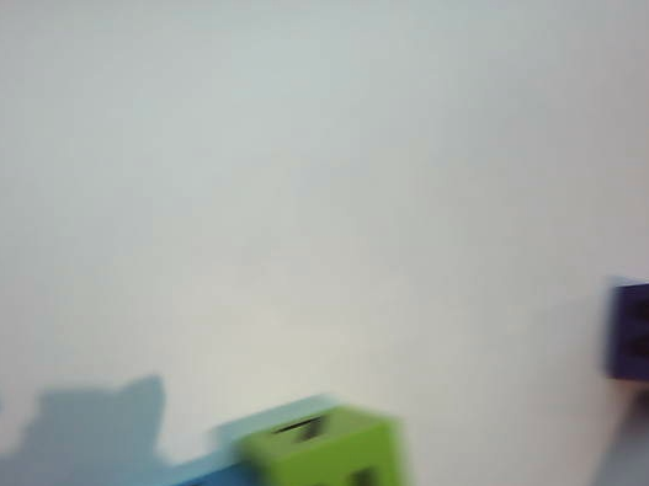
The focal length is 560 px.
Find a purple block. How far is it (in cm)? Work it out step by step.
Position in the image: (648, 316)
Edges: (645, 284), (645, 380)
Size in pixels = 380 − 284 = 96 px
Actual size ≈ 5.0 cm
Distance = focal length × actual size ÷ size in pixels = 560 × 5.0 ÷ 96 = 29.2 cm
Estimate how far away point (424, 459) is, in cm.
26.2
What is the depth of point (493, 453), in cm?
27.5
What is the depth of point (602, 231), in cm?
30.7
